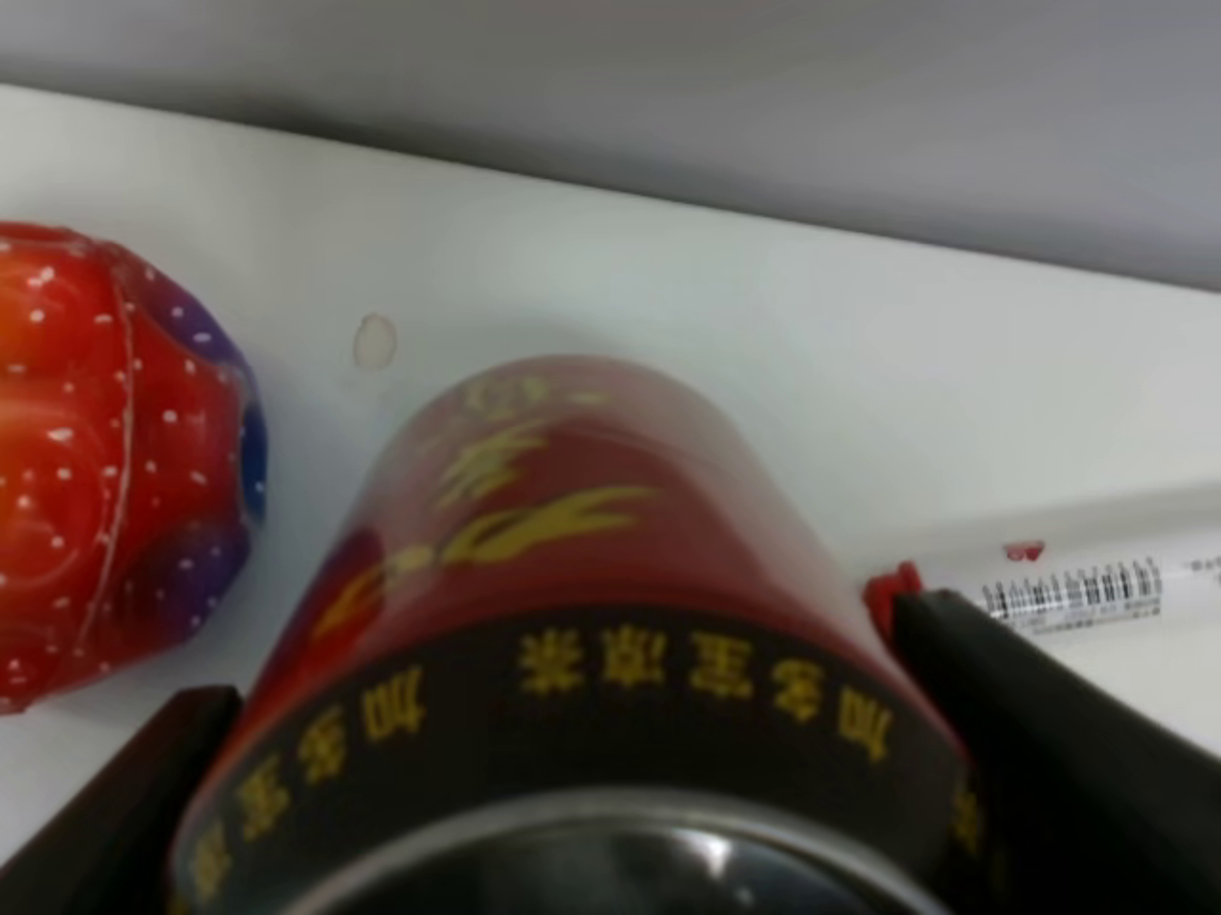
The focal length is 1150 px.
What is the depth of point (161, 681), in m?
0.201
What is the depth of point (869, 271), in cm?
21.9
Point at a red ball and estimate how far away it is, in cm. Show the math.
Position in the image: (107, 477)
Opposite edges: (132, 254), (132, 660)
Size in the image = 660 − 254 = 406 px
Physical size ≈ 5.4 cm
Depth = focal length × physical size / size in the image = 1150 × 5.4 / 406 = 15.3 cm
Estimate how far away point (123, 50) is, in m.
0.211
